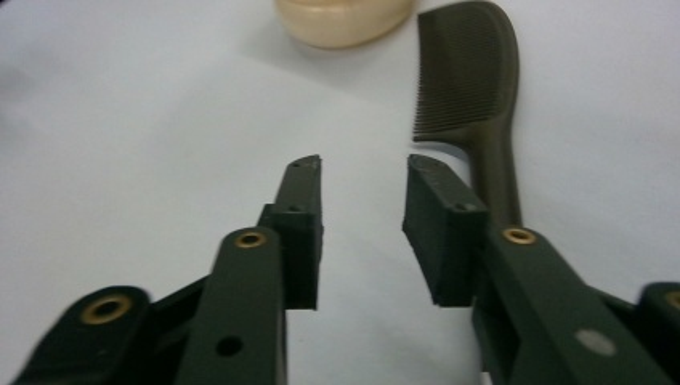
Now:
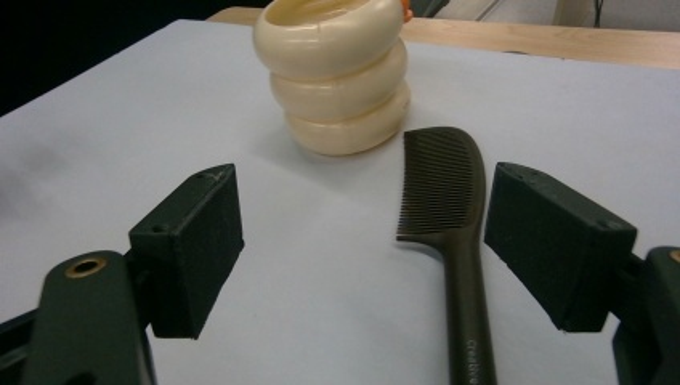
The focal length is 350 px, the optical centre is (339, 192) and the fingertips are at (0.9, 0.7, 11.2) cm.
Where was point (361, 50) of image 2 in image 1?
out of view
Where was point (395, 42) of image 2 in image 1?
out of view
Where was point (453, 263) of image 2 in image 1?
[479, 160]
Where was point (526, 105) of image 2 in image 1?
out of view
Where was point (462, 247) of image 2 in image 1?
[490, 141]
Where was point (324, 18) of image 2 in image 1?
out of view
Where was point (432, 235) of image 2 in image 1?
[454, 131]
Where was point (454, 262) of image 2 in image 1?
[481, 157]
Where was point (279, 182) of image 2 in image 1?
[276, 83]
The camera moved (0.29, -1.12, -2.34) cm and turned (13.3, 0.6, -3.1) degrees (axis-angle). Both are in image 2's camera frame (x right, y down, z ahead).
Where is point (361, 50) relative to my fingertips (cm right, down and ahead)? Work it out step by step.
Same point in image 1: out of view, so can't triangulate
Estimated depth: about 21.0 cm
Right of the camera = (x - centre x) * depth / focal length = (361 - 339) * 21.0 / 350 = 1.3 cm
Down from the camera = (y - centre y) * depth / focal length = (50 - 192) * 21.0 / 350 = -8.5 cm
From the fingertips = (right, down, depth) - fingertips = (1.3, -8.5, 21.0) - (0.9, 0.7, 11.2) = (0.4, -9.2, 9.8) cm
Between the fingers? no
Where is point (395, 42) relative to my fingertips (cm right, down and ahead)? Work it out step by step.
Same point in image 1: out of view, so can't triangulate
Estimated depth: about 22.3 cm
Right of the camera = (x - centre x) * depth / focal length = (395 - 339) * 22.3 / 350 = 3.6 cm
Down from the camera = (y - centre y) * depth / focal length = (42 - 192) * 22.3 / 350 = -9.6 cm
From the fingertips = (right, down, depth) - fingertips = (3.6, -9.6, 22.3) - (0.9, 0.7, 11.2) = (2.7, -10.3, 11.1) cm
Between the fingers? no
